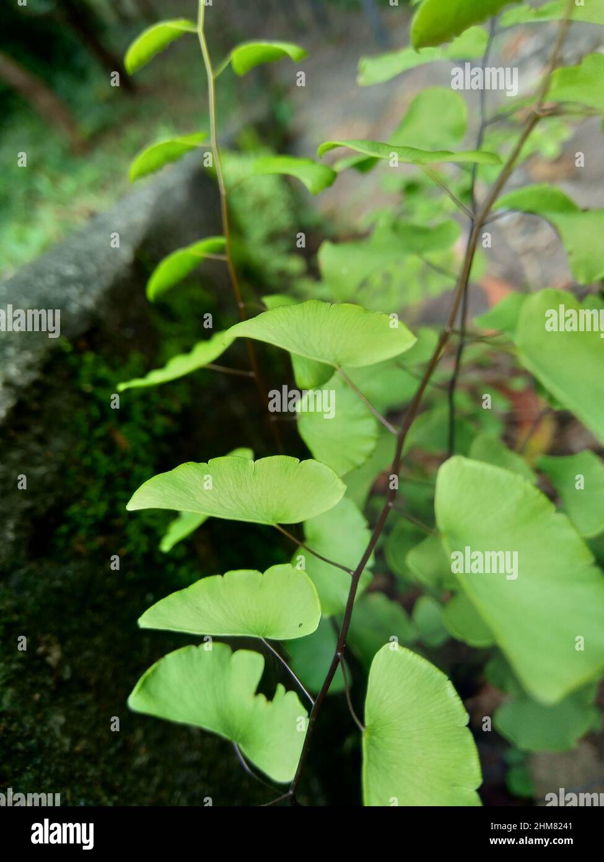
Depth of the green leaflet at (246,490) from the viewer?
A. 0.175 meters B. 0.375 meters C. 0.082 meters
C
